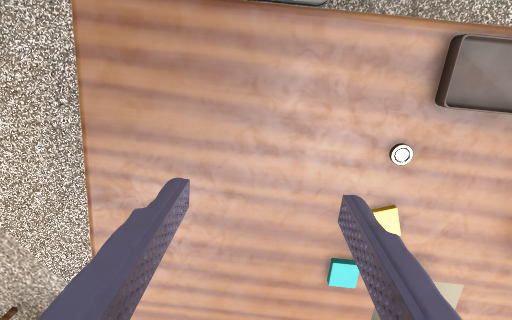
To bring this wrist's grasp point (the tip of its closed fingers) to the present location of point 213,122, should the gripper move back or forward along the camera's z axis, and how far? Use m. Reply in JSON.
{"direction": "forward", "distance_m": 0.322}

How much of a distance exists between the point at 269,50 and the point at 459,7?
105.7 cm

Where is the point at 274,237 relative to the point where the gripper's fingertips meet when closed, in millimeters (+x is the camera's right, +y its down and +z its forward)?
(28, 116, 383)

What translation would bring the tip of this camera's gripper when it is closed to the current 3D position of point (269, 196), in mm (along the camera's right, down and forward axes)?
(18, 40, 359)

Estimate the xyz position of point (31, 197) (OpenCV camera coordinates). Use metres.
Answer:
(-1.030, 0.172, 1.418)

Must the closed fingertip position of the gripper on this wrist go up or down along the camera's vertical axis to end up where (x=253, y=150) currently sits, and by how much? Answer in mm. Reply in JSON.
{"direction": "up", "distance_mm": 37}

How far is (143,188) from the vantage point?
0.529m

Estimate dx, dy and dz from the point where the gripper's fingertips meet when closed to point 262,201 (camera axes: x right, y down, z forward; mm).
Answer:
(6, 49, 362)

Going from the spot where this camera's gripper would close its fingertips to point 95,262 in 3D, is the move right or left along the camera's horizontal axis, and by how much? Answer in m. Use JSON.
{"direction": "left", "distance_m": 0.054}

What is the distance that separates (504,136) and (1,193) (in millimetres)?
1824

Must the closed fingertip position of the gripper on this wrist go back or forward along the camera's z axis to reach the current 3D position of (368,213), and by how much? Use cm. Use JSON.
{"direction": "back", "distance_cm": 2.3}

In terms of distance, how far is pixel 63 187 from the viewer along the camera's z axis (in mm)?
1397

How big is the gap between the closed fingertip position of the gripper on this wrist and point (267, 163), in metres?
0.341

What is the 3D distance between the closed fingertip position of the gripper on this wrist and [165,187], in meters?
0.052

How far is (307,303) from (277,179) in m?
0.261

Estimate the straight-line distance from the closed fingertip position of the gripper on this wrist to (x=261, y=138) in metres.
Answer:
0.333

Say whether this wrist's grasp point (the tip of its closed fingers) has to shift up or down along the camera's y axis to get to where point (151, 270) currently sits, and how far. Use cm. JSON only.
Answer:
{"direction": "down", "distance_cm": 1.8}

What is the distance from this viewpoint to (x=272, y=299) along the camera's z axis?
59.1 cm

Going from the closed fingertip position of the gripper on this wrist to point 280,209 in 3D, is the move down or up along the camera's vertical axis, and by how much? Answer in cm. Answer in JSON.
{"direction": "down", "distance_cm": 6.3}

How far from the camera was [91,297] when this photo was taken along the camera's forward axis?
0.262 feet
